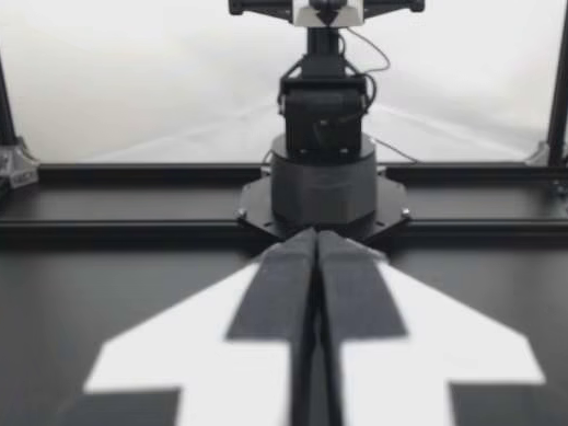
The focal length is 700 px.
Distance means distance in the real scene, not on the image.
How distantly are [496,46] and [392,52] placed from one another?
0.489 ft

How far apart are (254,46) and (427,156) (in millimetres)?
304

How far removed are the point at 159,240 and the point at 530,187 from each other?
1.530ft

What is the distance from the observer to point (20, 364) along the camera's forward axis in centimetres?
60.5

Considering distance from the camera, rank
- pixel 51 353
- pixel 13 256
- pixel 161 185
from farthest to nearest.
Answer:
1. pixel 161 185
2. pixel 13 256
3. pixel 51 353

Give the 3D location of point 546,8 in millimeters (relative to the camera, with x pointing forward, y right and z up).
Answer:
(874, 335, 262)

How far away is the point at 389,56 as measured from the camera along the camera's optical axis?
1003mm

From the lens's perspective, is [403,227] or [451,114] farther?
[451,114]

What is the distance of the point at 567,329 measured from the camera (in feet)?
2.03

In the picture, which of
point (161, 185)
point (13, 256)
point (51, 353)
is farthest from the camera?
point (161, 185)

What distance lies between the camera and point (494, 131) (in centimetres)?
98.1

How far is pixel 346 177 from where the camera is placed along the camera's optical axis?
728mm

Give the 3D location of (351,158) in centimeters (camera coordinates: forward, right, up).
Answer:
(73.3, 7.1, 5.8)

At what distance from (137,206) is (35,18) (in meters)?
0.29

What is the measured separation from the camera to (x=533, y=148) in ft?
3.14

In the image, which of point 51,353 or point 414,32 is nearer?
point 51,353

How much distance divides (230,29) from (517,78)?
0.41 metres

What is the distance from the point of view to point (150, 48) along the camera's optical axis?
0.99 m

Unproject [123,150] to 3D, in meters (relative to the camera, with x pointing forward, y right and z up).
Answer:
(1.043, -0.236, 0.092)

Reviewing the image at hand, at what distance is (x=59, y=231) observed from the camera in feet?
2.62

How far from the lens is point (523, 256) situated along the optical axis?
0.73 meters

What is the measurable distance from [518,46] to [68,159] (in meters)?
0.65

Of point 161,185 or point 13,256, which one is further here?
point 161,185
